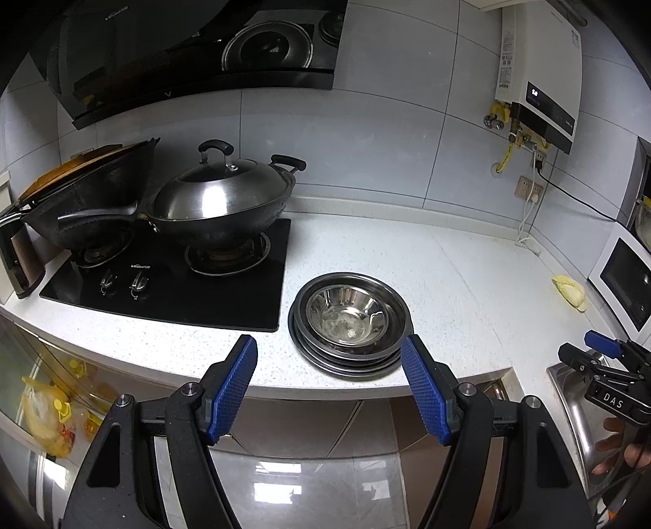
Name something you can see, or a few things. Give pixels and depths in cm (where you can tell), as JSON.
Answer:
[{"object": "white speckled table", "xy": [468, 292], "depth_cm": 54.7}, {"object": "dark pan", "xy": [89, 204]}, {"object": "black gas stove", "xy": [171, 284], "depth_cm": 45.2}]

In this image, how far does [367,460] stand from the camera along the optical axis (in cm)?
88.0

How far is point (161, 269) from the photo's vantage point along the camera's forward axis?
0.482m

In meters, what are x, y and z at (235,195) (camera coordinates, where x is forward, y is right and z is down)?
(0.392, -0.157, -0.138)

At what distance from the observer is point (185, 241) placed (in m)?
0.402

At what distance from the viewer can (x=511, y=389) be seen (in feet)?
1.187

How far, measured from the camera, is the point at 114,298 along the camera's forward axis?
390mm

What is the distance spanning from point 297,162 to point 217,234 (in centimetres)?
29.2

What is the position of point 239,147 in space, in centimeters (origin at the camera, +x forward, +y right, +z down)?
(63.9, -25.8, -37.7)

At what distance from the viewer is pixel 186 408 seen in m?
0.063

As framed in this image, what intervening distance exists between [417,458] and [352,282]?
2.546 feet

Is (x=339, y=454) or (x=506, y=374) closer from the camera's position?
(x=506, y=374)

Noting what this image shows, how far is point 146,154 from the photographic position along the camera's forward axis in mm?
417

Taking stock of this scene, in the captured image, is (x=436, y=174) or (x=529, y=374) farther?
(x=436, y=174)

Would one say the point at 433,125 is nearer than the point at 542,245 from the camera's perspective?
Yes

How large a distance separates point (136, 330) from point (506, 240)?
123.1cm

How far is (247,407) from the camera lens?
0.412 metres

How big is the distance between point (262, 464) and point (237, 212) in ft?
3.369
